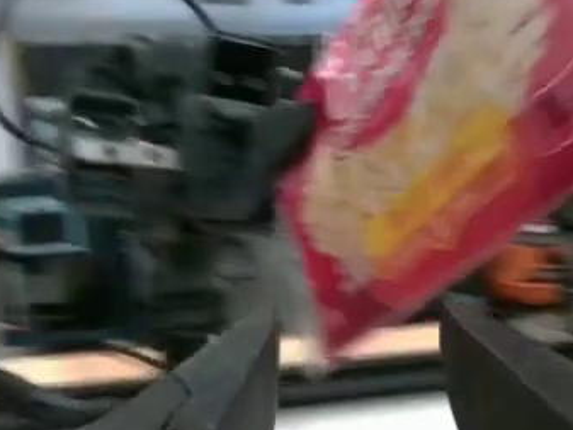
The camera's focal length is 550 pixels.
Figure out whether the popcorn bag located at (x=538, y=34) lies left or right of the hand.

right

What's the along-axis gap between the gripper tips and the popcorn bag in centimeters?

4.4

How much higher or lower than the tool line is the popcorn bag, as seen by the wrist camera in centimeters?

up 5.4

